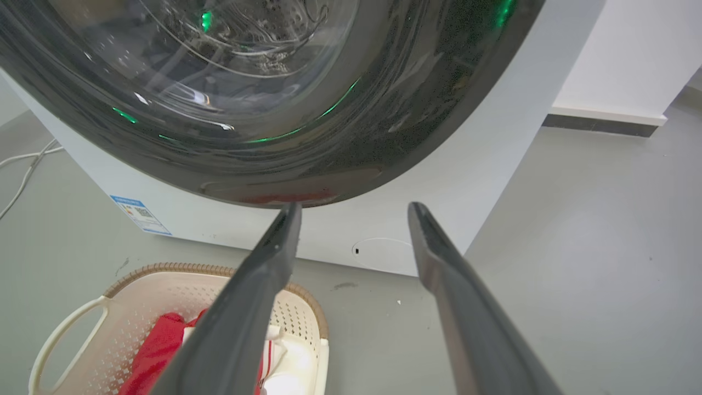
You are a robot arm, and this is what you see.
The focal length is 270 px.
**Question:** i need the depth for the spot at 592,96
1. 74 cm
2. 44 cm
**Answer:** 1

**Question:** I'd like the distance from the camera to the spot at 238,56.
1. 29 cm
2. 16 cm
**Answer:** 1

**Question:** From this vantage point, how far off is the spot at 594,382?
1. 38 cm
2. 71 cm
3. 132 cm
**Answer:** 1

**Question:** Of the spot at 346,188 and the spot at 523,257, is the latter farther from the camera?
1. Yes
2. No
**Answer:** 1

